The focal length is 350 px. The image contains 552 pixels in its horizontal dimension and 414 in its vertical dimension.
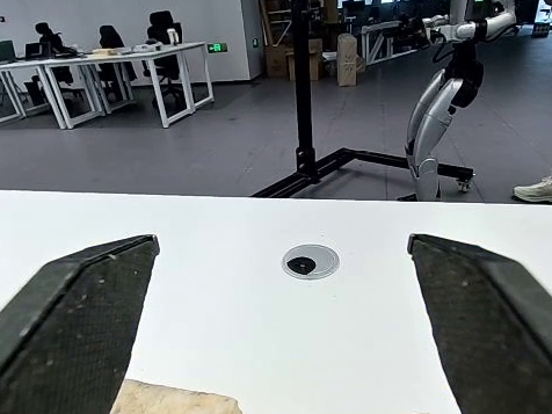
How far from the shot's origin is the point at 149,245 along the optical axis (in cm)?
9.8

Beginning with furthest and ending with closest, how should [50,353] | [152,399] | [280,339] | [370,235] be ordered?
1. [370,235]
2. [280,339]
3. [152,399]
4. [50,353]

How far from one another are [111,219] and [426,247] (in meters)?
0.470

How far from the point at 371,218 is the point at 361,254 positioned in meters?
0.072

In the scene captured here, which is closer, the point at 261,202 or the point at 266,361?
the point at 266,361

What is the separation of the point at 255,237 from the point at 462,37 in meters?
1.252

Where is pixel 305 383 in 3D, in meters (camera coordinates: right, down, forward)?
(0.021, 0.123, 0.240)

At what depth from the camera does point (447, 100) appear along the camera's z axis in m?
1.413

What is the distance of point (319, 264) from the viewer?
0.352 metres

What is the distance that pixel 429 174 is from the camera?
1.548m

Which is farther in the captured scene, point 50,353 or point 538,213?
point 538,213

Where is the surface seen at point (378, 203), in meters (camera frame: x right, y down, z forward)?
(0.132, -0.004, 0.450)

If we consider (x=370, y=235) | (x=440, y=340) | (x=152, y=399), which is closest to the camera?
(x=440, y=340)

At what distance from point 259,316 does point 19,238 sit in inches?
14.27

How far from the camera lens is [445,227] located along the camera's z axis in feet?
1.257

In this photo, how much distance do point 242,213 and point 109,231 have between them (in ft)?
0.559

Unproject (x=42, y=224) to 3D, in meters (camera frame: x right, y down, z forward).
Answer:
(-0.319, 0.024, 0.493)

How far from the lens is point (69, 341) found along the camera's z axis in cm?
6.3

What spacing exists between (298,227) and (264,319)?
0.472 feet

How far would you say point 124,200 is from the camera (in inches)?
21.06

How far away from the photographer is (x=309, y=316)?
29.4 centimetres

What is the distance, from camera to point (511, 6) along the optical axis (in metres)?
1.199

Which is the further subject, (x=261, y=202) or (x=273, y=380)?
(x=261, y=202)
